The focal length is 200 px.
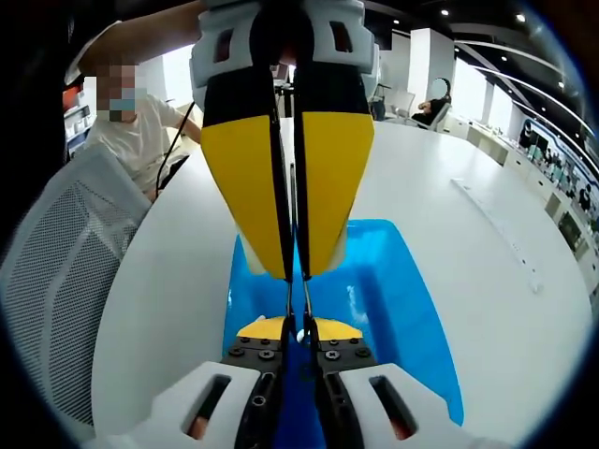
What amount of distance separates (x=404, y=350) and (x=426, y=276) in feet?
0.293

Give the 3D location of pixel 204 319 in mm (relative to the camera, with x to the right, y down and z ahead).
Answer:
(-82, 76, 140)

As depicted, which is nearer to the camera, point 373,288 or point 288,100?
point 373,288

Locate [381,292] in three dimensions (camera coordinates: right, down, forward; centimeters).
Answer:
(6.6, 5.3, 15.1)

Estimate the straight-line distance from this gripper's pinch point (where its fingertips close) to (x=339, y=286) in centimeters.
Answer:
4.7

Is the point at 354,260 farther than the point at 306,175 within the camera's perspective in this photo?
Yes

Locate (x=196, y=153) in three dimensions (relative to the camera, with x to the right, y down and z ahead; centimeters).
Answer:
(-26.0, -18.6, 41.3)

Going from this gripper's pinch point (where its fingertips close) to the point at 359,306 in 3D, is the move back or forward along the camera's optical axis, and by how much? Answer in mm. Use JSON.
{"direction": "forward", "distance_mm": 22}

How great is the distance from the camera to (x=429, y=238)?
20.7 cm

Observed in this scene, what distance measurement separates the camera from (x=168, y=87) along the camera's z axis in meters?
2.685

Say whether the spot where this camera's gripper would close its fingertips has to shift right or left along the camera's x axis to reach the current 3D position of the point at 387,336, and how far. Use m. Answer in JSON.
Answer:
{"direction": "right", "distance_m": 0.061}

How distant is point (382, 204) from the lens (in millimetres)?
254

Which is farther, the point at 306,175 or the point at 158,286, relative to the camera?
the point at 158,286

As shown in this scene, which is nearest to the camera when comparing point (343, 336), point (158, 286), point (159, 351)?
point (343, 336)

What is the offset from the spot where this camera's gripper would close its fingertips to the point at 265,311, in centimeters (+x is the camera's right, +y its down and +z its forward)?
(-3.3, 0.3, 2.1)

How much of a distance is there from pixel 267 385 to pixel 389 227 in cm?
13.6

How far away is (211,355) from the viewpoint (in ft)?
0.385

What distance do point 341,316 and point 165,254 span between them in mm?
198

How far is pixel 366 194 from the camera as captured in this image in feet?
0.888

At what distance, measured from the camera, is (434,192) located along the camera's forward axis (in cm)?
28.5

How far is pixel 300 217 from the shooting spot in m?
0.055

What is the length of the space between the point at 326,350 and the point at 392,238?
103 mm

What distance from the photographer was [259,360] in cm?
6.4

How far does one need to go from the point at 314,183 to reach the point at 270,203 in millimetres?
13

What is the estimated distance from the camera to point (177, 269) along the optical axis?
17.5cm

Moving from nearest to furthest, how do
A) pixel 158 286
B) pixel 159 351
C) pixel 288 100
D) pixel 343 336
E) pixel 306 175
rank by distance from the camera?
1. pixel 306 175
2. pixel 343 336
3. pixel 159 351
4. pixel 158 286
5. pixel 288 100

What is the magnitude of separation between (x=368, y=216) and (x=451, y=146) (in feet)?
2.096
